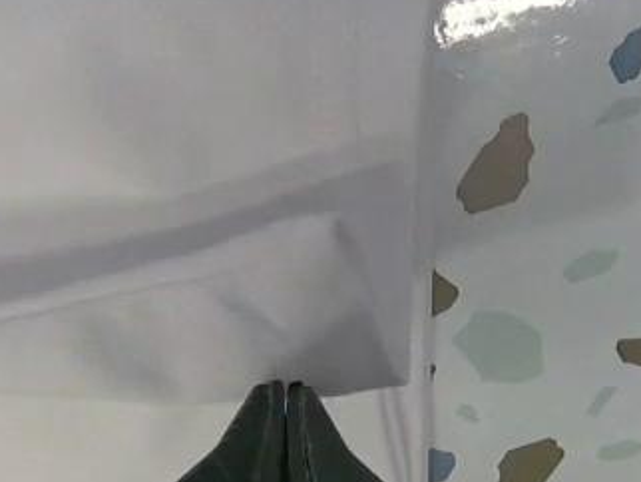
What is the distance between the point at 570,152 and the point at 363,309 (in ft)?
0.179

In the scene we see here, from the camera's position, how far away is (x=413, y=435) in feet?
0.650

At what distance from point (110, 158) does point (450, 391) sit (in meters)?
0.097

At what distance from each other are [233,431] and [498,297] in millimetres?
85

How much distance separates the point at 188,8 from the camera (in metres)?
0.145

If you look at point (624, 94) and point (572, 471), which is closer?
point (624, 94)

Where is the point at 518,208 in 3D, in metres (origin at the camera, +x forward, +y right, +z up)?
(0.165, 0.041, 0.007)

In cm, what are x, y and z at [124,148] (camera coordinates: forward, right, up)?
(15.9, -4.0, 1.8)

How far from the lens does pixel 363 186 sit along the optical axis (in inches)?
6.36

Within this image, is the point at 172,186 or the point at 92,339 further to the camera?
the point at 92,339

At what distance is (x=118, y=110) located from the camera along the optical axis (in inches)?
6.09

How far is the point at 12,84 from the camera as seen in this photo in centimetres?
15.3

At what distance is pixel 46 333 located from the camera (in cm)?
18.3

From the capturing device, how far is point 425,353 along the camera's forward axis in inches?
7.28

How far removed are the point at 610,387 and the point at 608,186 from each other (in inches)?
2.17

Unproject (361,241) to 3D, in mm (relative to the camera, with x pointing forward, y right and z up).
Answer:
(168, 9, 0)

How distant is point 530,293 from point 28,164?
0.111 meters

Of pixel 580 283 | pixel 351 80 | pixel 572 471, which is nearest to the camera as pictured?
pixel 351 80

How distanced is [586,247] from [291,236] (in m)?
0.063

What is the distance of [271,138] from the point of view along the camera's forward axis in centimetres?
15.7

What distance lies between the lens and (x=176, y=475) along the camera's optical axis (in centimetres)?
20.8

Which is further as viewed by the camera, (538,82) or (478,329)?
(478,329)

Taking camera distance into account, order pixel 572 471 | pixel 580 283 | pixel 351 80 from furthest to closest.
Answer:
pixel 572 471 → pixel 580 283 → pixel 351 80
